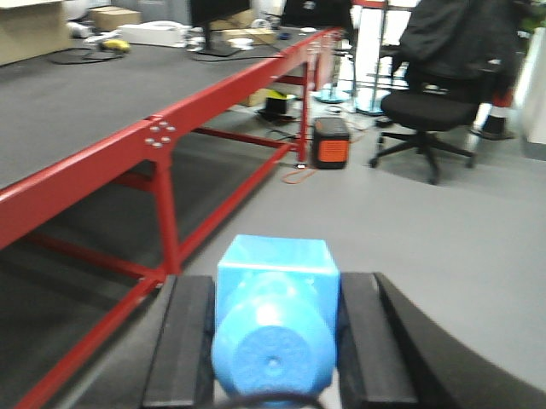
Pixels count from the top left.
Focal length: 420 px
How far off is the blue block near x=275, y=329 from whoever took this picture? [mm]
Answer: 84 mm
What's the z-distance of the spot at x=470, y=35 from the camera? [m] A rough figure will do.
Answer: 2.41 m
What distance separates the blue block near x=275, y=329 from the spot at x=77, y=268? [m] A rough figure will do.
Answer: 1.98 m
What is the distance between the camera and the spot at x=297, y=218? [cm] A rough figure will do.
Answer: 214 cm
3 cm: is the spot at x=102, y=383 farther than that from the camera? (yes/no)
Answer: Yes
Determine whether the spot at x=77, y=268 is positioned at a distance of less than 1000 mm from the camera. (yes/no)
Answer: No
